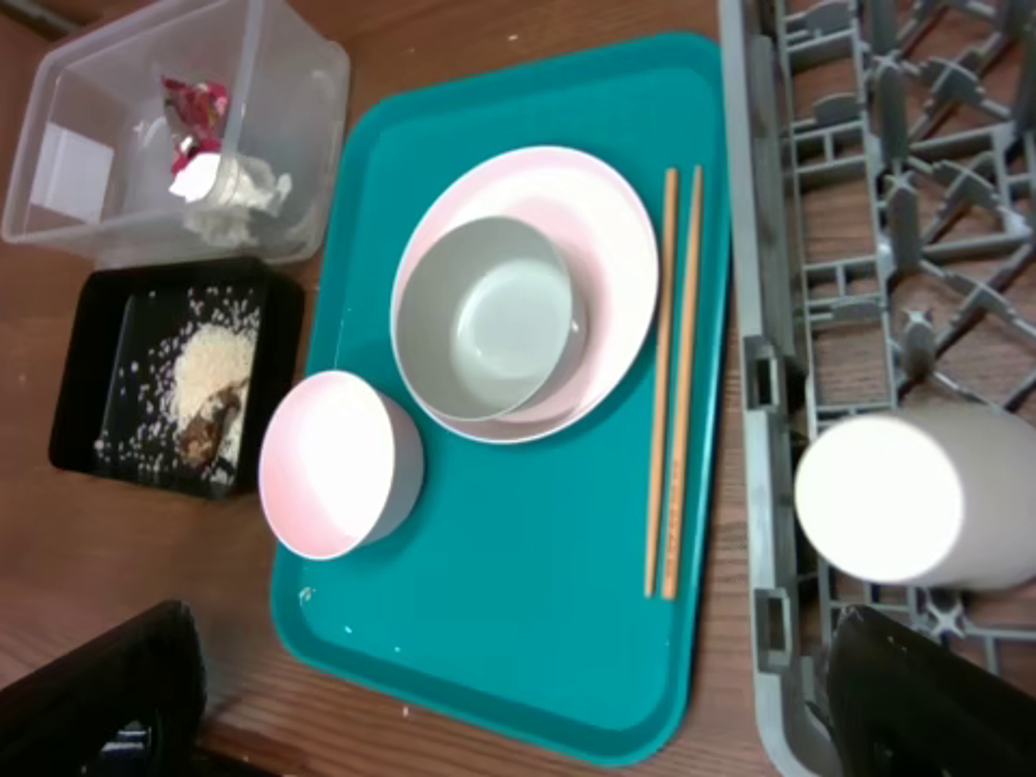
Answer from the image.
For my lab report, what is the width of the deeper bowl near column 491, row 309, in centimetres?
About 11.5 cm.
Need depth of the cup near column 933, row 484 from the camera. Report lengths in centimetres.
I'd say 21.4 cm.
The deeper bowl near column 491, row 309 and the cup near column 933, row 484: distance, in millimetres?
Somewhere around 285 mm.
